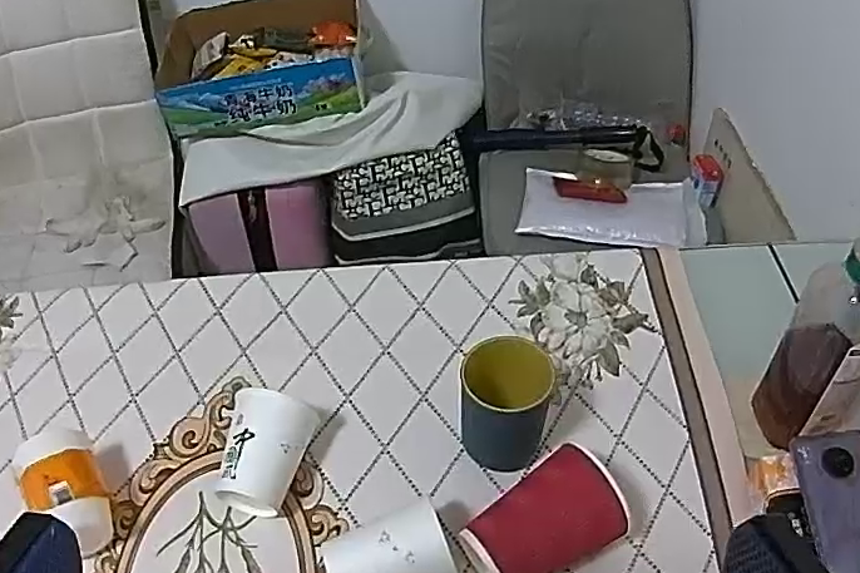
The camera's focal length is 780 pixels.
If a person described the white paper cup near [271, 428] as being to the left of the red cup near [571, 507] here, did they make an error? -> no
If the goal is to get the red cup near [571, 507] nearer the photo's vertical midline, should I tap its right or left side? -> right
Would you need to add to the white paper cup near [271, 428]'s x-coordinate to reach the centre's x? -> yes
